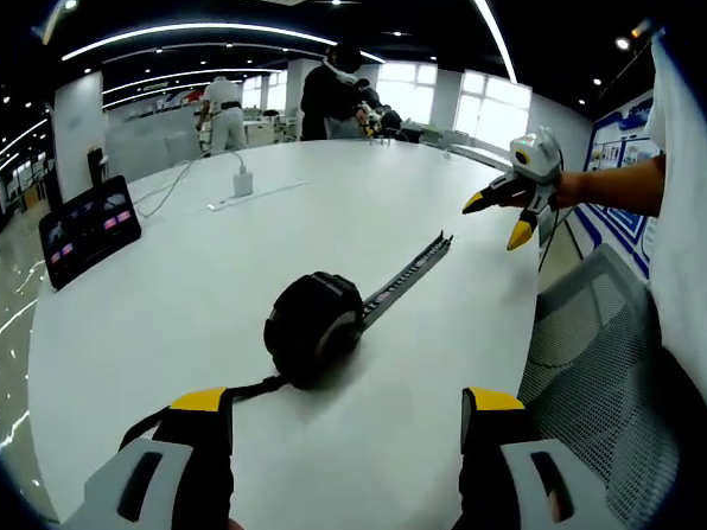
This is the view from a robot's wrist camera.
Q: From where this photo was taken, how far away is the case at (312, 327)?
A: 16.2 cm
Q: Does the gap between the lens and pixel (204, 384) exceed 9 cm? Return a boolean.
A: True
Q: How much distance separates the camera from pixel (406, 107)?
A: 495.8 cm
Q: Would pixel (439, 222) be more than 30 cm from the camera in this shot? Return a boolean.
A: True
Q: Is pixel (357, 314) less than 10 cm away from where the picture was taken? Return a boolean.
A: False
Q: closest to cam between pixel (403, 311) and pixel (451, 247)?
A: Pixel (403, 311)
